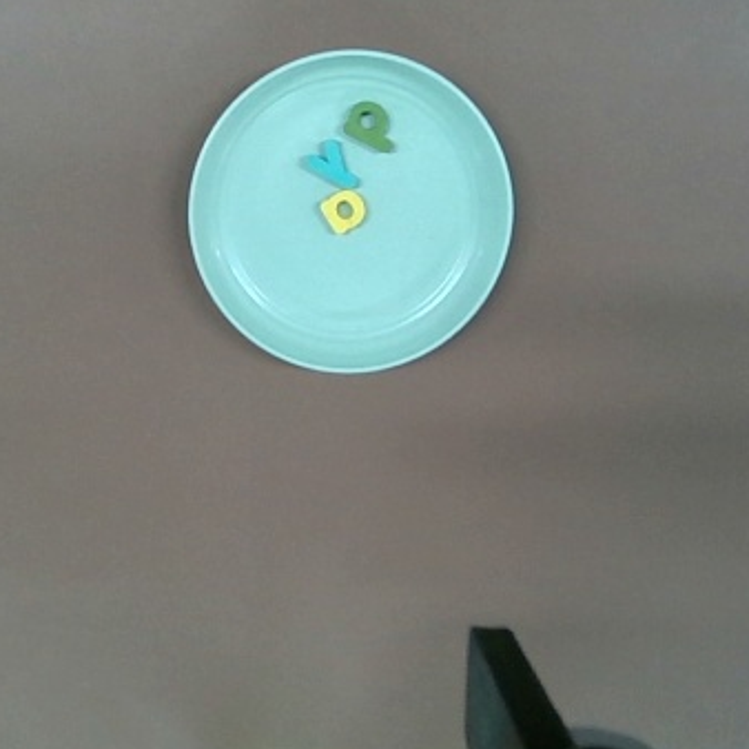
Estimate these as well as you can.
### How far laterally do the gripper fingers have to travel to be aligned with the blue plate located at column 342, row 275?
Something like 5.5 cm right.

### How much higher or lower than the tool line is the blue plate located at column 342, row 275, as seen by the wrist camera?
Around 5.1 cm up, I think.

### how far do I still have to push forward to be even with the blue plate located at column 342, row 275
The blue plate located at column 342, row 275: 40.4 cm.

